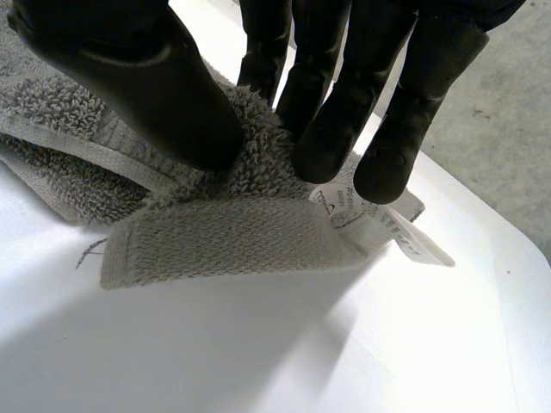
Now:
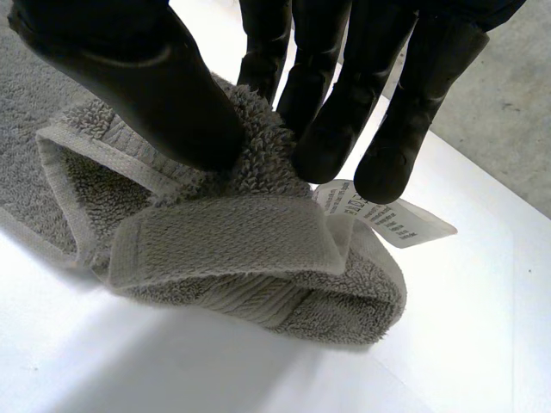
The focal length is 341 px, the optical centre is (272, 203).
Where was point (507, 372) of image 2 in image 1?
[505, 373]
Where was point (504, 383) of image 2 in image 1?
[504, 385]
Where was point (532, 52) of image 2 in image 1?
[501, 60]
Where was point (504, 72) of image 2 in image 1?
[475, 79]
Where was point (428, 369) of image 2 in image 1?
[421, 364]
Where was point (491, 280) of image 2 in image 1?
[475, 275]
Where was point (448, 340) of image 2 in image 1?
[441, 332]
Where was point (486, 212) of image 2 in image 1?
[462, 212]
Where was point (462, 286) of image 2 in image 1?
[449, 277]
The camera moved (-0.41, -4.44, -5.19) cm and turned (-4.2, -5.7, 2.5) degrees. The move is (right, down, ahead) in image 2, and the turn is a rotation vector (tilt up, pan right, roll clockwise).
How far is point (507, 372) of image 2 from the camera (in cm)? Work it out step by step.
In image 1: (505, 373)
Lens distortion: small
With the camera's turn undone = (505, 373) rotated by (4.2, 5.7, -2.5) degrees = (557, 343)
Disparity in x = 557 − 507 = 50 px
Pixels from centre = 557 − 272 = 285 px
Depth = (focal length × move right − pixels from centre × move ahead) ÷ disparity = (341 × (-0.41) − 285 × (-5.19)) ÷ 50 = (-139.81 − (-1479.15)) ÷ 50 = 1339.34 ÷ 50 = 26.8 cm
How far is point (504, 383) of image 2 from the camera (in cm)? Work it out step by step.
In image 1: (504, 385)
Lens distortion: small
With the camera's turn undone = (504, 385) rotated by (4.2, 5.7, -2.5) degrees = (555, 355)
Disparity in x = 555 − 504 = 51 px
Pixels from centre = 555 − 272 = 283 px
Depth = (focal length × move right − pixels from centre × move ahead) ÷ disparity = (341 × (-0.41) − 283 × (-5.19)) ÷ 51 = (-139.81 − (-1468.77)) ÷ 51 = 1328.96 ÷ 51 = 26.1 cm
